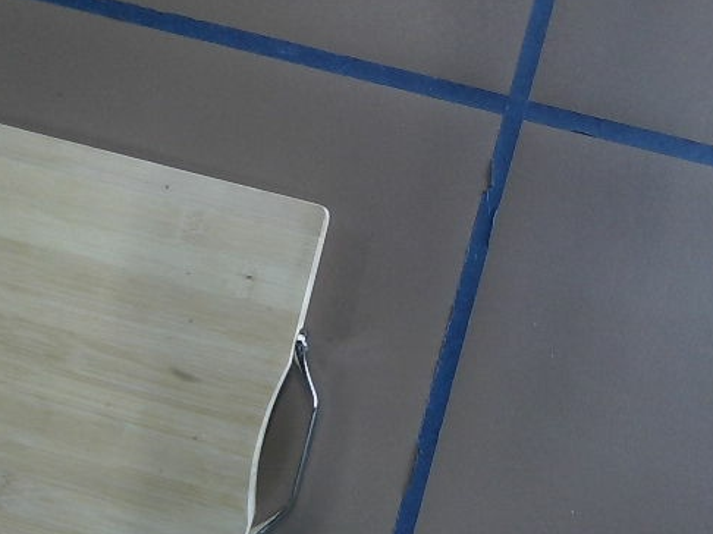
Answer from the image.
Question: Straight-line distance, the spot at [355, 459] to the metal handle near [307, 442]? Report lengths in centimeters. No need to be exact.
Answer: 3 centimeters

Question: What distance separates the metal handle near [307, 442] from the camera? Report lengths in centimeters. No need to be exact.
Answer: 35 centimeters

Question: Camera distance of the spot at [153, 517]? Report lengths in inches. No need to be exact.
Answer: 14 inches

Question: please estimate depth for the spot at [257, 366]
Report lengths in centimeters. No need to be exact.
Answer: 34 centimeters

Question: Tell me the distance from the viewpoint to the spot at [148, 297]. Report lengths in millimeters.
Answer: 349 millimeters

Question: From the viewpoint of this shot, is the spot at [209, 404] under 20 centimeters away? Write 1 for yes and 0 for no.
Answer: 0

